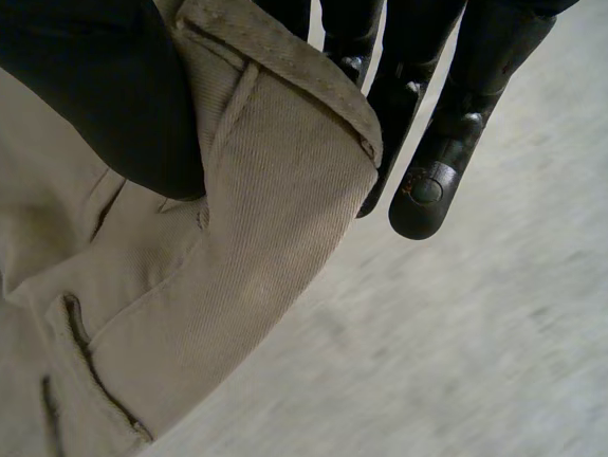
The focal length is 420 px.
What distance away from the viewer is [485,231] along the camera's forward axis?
64.8 cm

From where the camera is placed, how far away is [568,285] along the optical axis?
0.649 m

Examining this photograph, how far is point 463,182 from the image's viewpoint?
67.2 cm

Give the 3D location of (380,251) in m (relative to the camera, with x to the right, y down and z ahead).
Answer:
(0.108, 0.032, 0.598)

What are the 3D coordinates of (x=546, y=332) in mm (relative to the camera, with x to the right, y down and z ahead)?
(352, 152, 615)

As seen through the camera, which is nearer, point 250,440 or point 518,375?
point 250,440

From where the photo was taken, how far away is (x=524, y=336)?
605mm

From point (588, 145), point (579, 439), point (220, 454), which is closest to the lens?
point (220, 454)

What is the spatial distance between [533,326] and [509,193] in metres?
0.211

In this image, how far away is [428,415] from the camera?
0.539m

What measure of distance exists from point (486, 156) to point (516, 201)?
8.8 centimetres

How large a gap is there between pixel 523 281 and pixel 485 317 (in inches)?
3.59

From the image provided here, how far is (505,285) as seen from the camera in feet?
2.051

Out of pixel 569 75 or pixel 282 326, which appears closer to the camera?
pixel 282 326

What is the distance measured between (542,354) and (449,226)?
0.727 ft

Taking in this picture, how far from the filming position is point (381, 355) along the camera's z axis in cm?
55.0

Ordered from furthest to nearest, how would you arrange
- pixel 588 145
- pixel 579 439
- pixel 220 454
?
pixel 588 145, pixel 579 439, pixel 220 454

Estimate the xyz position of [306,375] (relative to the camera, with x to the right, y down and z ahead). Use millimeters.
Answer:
(2, 183, 521)

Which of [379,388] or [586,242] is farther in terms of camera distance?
[586,242]

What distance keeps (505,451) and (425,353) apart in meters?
0.157

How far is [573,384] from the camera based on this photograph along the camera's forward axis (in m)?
0.598

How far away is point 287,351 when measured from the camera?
0.525 meters

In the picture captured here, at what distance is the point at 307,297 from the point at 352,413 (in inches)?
6.01
